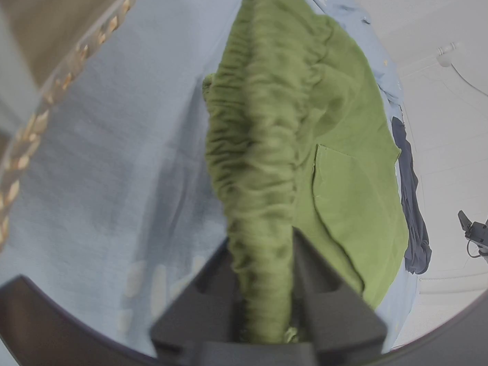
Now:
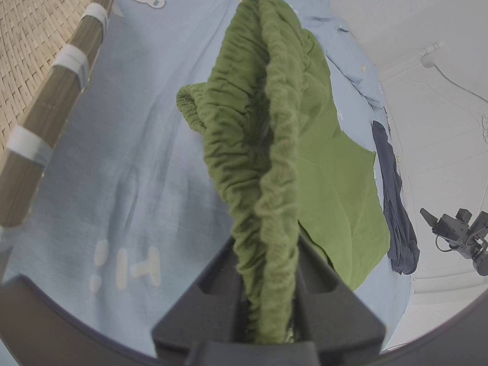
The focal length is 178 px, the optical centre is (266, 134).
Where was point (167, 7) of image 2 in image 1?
out of view
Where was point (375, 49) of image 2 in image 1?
[391, 44]
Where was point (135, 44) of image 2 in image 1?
[173, 2]
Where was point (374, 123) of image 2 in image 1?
[394, 119]
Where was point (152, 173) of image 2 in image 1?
[198, 160]
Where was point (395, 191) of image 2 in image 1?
[411, 189]
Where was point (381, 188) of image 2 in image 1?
[400, 185]
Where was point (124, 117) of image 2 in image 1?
[161, 84]
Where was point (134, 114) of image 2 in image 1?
[175, 82]
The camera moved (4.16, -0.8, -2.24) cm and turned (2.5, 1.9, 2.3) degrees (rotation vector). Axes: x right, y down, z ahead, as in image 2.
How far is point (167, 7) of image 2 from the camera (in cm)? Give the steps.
Match in image 1: out of view, so can't triangulate
Depth by eye: about 16.0 cm
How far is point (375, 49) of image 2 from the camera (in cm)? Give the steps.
Match in image 1: (391, 44)
Lens distortion: too large to triangulate
Depth by eye: about 133.6 cm
